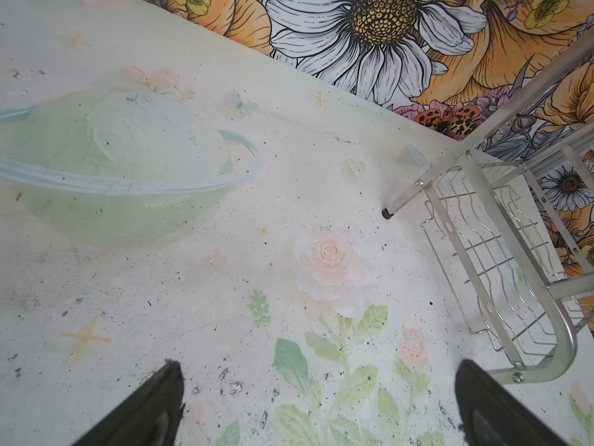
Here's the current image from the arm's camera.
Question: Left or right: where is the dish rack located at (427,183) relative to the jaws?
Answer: right

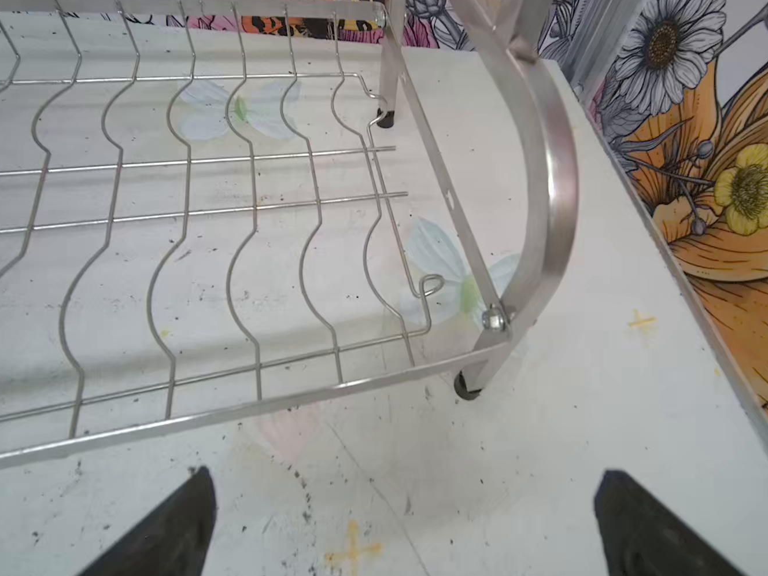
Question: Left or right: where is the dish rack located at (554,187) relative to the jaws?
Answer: right

